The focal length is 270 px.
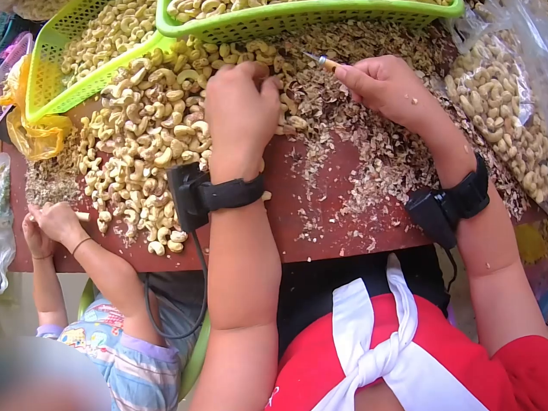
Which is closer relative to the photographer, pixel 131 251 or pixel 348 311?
pixel 348 311

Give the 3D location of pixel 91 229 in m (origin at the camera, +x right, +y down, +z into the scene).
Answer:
(-0.288, 0.035, 0.349)

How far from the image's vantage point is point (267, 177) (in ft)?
1.005

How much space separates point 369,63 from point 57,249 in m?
0.586

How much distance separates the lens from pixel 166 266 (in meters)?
0.334

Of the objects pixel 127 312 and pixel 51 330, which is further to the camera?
pixel 51 330

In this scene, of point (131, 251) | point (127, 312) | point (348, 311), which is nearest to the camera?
point (348, 311)

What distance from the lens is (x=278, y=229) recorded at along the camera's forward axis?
1.010ft

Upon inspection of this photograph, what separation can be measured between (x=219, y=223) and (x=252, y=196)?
0.044 m

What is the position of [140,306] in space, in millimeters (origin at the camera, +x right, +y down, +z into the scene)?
(-184, 142, 318)

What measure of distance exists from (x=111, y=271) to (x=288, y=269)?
0.861 feet

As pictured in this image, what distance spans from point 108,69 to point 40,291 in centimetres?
44.0

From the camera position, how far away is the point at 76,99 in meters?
0.341

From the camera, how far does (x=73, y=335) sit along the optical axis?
338 millimetres

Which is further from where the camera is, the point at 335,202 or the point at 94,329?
the point at 94,329

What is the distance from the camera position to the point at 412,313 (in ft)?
0.690

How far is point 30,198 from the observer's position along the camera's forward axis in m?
0.385

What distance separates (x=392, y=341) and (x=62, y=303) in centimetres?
58.2

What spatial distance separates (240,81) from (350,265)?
0.285 meters

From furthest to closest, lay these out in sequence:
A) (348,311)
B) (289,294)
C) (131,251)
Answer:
(289,294), (131,251), (348,311)

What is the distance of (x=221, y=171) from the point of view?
23.7 centimetres

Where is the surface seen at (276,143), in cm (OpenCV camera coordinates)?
(0.4, -7.1, 30.1)

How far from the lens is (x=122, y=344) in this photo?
30.4cm
